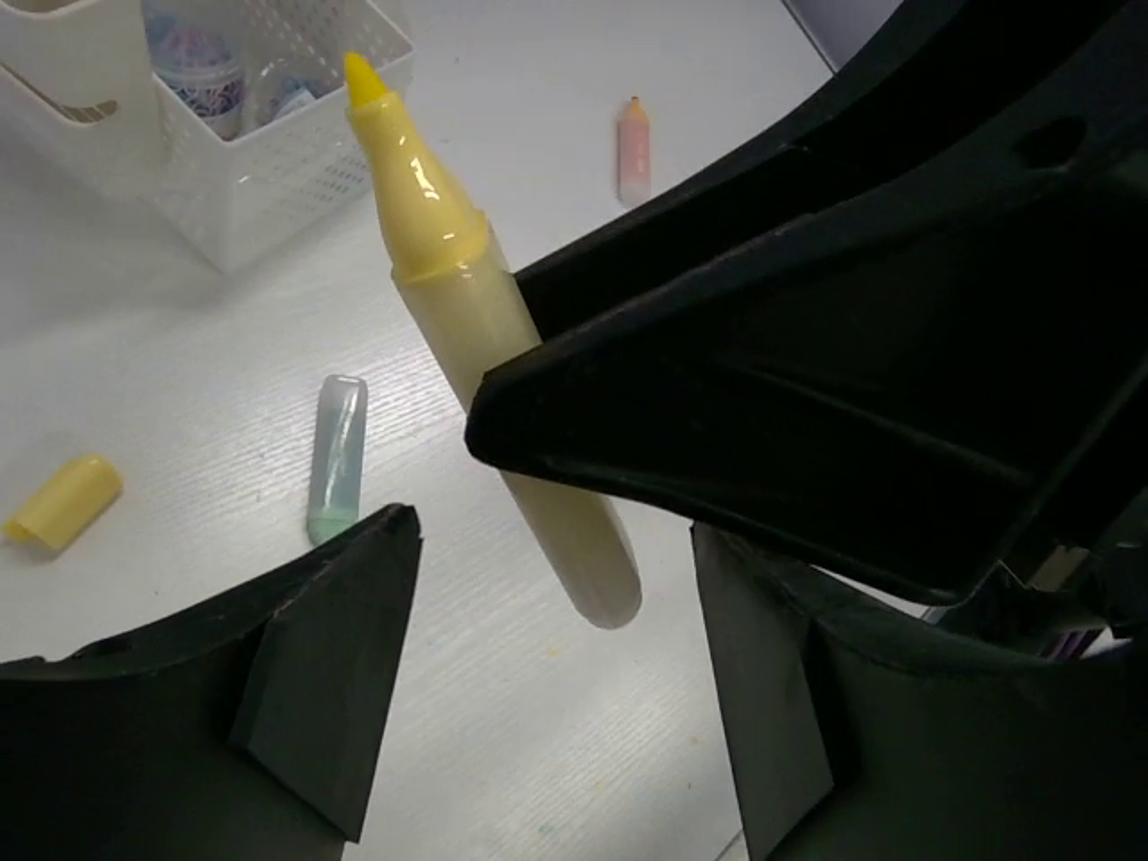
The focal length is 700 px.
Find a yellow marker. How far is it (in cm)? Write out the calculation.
Position in the image: (85, 485)
Edge pixels: (43, 484), (84, 526)
Apparent size = sqrt((84 - 43)**2 + (526 - 484)**2) = 59 px
Real size ~ 2.3 cm
Depth = focal length * real size / apparent size = 700 * 2.3 / 59 = 27.3 cm
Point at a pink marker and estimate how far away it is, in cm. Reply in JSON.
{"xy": [632, 124], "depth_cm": 53.9}
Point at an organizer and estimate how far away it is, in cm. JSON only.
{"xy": [81, 94], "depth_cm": 25.7}
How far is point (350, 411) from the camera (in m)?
0.365
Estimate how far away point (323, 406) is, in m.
0.365
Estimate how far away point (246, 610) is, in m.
0.088
